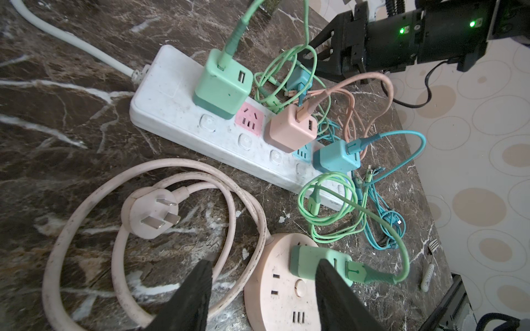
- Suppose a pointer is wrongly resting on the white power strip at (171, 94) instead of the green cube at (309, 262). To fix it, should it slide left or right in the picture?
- Right.
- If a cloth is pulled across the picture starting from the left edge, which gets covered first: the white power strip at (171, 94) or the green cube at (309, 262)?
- The white power strip.
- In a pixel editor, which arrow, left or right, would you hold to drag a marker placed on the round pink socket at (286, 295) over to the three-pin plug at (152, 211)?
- Left.
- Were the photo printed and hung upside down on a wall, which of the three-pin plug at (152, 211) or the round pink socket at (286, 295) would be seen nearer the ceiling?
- The round pink socket.
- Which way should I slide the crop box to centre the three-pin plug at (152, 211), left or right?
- Left.
